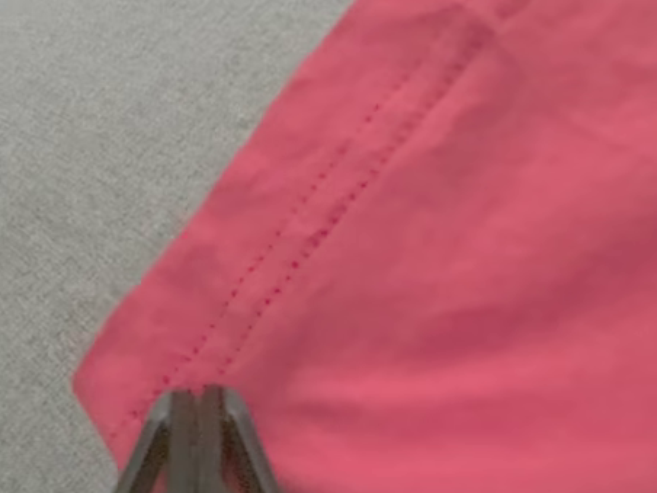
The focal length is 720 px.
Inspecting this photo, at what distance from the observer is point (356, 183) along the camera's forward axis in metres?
0.16

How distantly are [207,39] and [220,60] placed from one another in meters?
0.02

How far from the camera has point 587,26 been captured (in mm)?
185

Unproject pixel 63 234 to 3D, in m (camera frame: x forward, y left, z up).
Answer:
(0.197, 0.075, 0.004)

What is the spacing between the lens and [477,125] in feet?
0.57

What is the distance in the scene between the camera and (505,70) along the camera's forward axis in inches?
7.09

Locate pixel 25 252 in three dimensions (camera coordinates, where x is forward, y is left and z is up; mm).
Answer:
(197, 87, -1)

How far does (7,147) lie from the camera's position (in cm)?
23.9

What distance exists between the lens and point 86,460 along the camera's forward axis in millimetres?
144

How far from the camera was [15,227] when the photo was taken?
0.677ft

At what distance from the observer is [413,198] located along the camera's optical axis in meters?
0.16

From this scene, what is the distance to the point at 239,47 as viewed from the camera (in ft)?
0.78

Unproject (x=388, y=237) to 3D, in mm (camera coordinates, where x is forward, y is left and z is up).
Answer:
(153, -12, 1)
